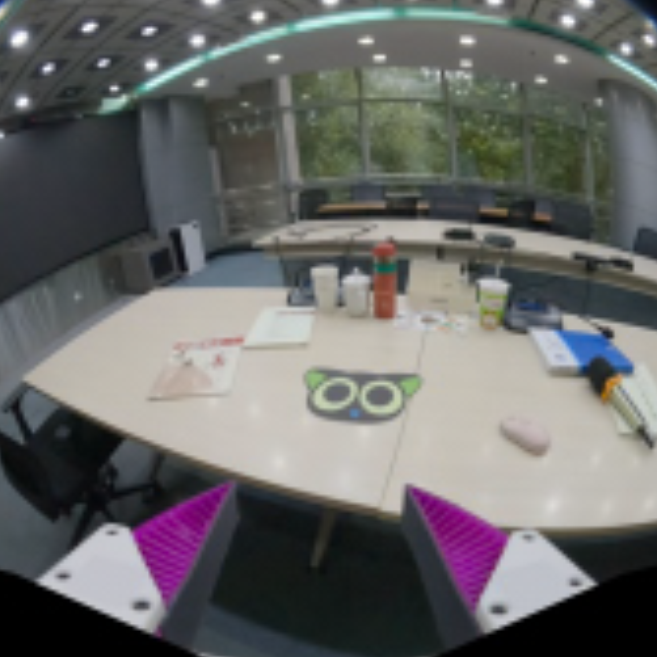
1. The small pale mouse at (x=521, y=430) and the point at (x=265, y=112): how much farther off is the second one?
Around 13.8 feet
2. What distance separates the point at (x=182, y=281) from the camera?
Around 14.1 feet
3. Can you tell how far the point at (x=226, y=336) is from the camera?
Around 3.3 feet
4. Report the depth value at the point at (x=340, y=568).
Around 3.3 feet
